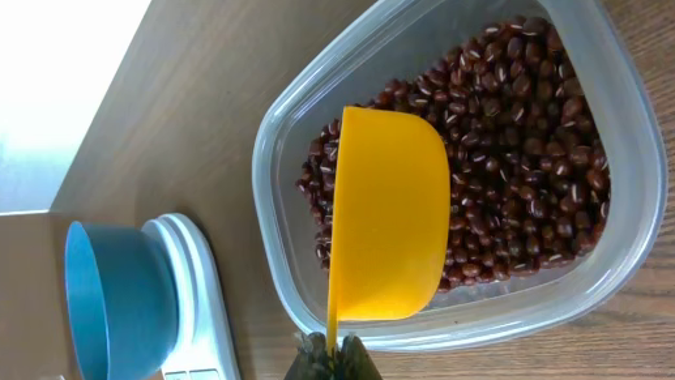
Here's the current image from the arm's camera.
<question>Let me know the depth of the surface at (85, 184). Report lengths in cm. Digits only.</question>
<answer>79.2</answer>
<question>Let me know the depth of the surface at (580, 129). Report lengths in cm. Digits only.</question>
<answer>13.6</answer>
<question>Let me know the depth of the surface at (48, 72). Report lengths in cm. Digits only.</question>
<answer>58.6</answer>
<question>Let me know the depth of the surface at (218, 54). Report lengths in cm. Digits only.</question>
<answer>39.3</answer>
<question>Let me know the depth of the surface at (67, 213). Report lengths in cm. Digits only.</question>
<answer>93.7</answer>
